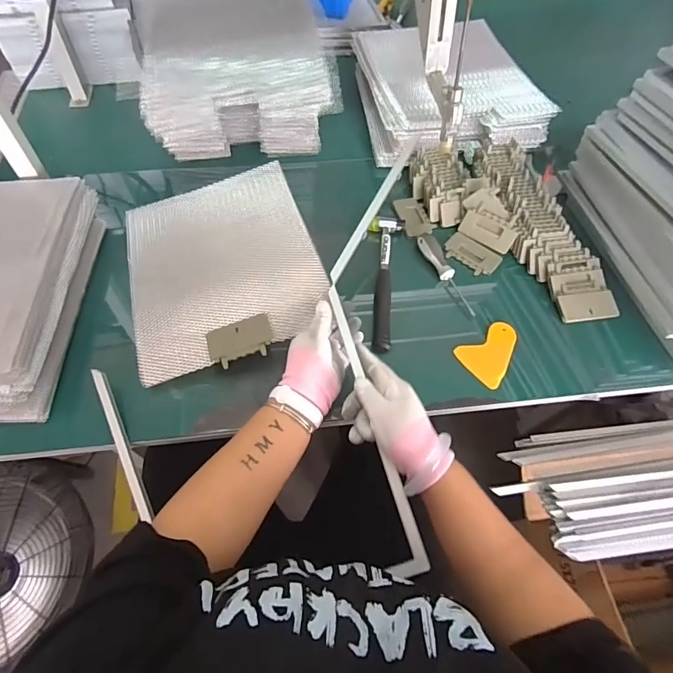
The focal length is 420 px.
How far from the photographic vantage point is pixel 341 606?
32.6 cm

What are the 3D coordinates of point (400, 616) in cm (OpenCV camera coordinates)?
(4.4, 20.4, 33.1)

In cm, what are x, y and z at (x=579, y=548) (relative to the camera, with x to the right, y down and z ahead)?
(34.2, 30.0, 66.6)

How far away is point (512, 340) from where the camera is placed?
2.046 ft

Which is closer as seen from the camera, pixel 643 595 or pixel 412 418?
pixel 412 418

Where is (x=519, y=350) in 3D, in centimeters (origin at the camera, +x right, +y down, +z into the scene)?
(38.7, 2.3, 95.6)

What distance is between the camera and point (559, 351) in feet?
2.741

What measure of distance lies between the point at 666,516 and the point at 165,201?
3.060ft

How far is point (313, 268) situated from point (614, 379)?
1.645 ft

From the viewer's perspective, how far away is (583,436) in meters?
0.814

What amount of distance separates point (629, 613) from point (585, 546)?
0.507m

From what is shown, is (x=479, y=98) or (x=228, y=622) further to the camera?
(x=479, y=98)

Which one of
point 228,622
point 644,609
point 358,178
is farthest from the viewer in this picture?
point 644,609

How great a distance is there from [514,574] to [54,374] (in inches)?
21.85

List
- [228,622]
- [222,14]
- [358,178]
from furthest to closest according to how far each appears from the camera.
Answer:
1. [358,178]
2. [222,14]
3. [228,622]

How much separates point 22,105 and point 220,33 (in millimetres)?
460

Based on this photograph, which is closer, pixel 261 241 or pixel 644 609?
pixel 261 241

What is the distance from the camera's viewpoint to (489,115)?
0.738 meters

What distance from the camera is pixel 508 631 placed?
39.1cm

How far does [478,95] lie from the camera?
761mm

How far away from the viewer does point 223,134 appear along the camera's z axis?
71.8 centimetres

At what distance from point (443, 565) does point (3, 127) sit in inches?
30.57

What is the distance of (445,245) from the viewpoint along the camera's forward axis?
70.3cm
